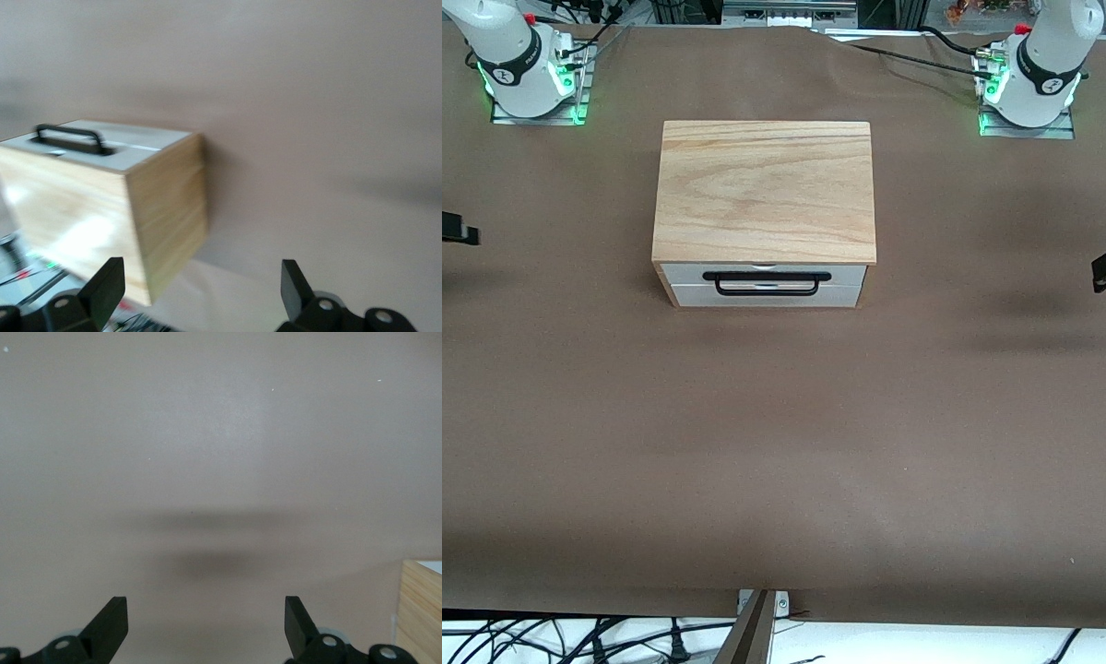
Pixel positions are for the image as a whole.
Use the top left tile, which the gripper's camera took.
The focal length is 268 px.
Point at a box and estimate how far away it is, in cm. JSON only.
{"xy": [165, 221], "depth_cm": 47.0}
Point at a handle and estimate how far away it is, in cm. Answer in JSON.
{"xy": [69, 140], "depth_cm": 48.6}
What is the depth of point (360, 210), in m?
0.45
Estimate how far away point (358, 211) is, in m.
0.45
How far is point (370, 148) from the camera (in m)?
0.40
